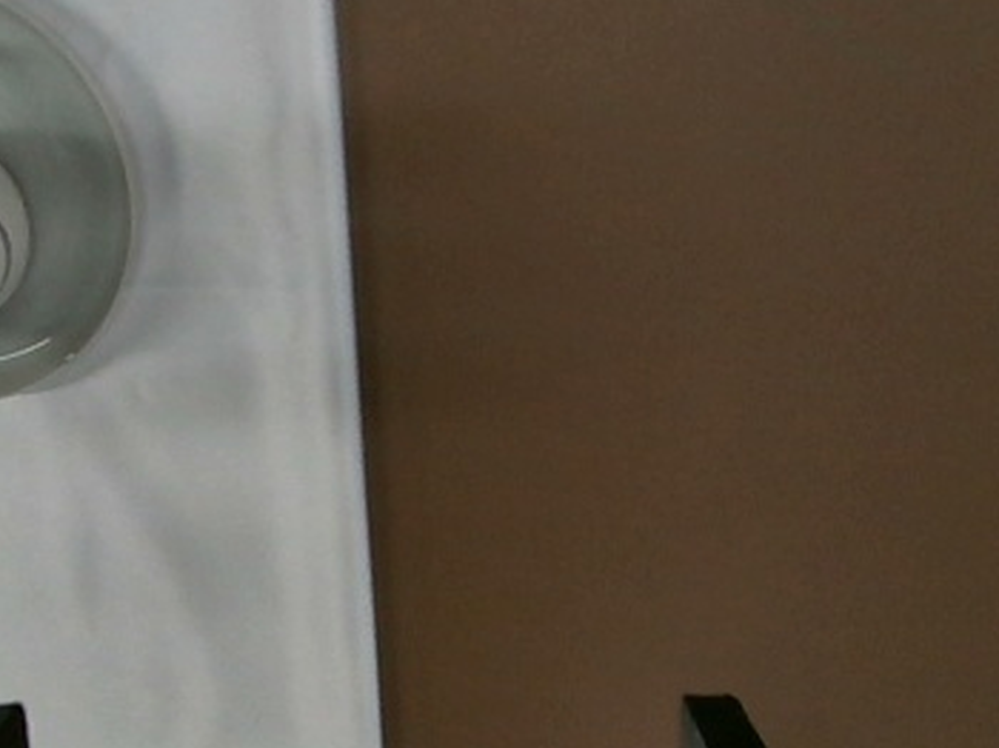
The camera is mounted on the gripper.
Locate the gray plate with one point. (67,155)
